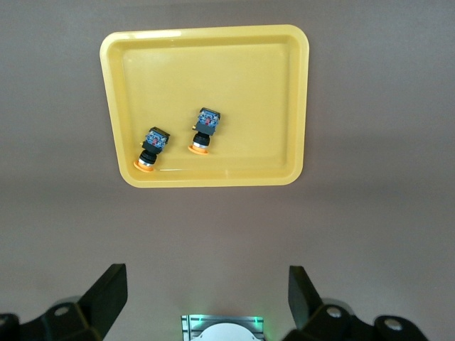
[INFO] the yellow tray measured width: 334 millimetres
